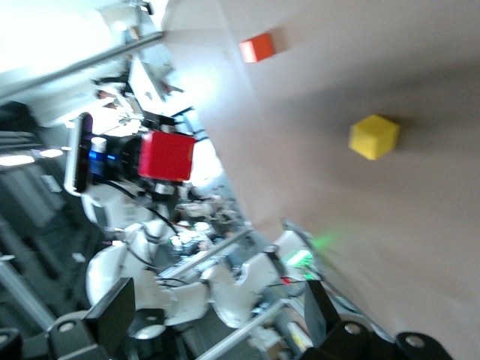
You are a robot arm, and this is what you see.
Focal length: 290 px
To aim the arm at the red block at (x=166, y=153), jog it 0.061m to the left and 0.073m up.
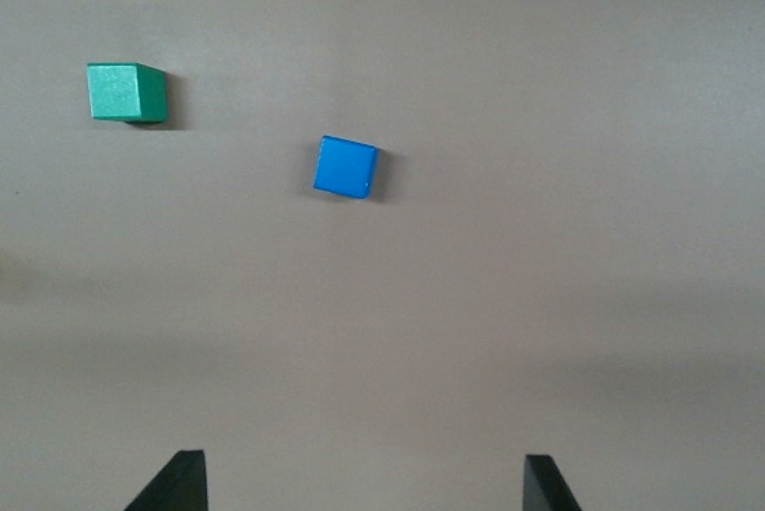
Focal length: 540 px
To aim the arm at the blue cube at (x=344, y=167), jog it 0.043m to the left and 0.116m up.
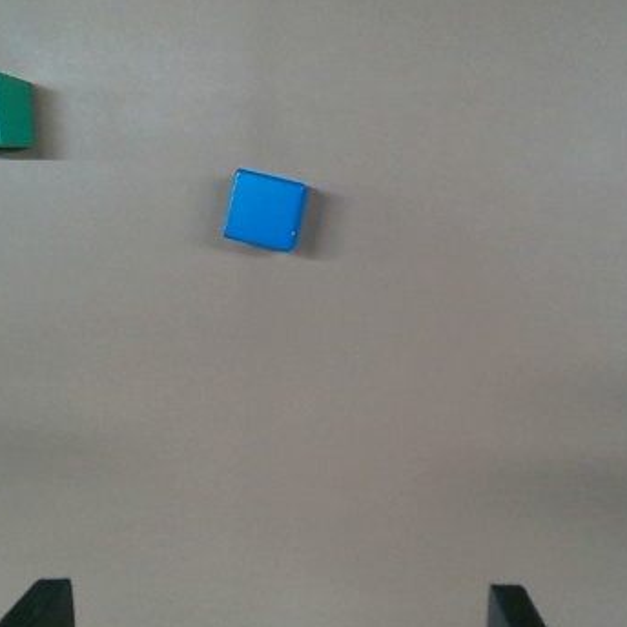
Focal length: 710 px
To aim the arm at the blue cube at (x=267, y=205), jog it 0.034m to the left and 0.119m up.
